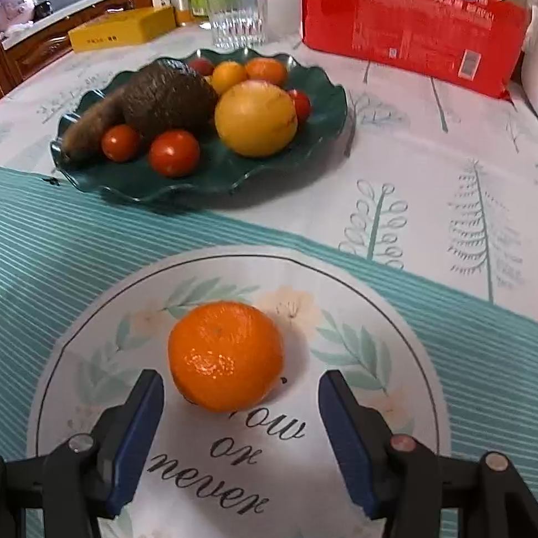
With image x growing to the right, if the target is the package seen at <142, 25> and the gripper is at the orange seen at <225, 348>, is the error (target x minus gripper x) positive or negative?
Answer: Negative
Which thirds line would the package have to cross the centre of the frame to reach: left or right?
Answer: Right
If a depth map placed the orange seen at <225, 348> at the distance where the package really is, would the mapped distance for the orange seen at <225, 348> be too low or too high?
Answer: Too high
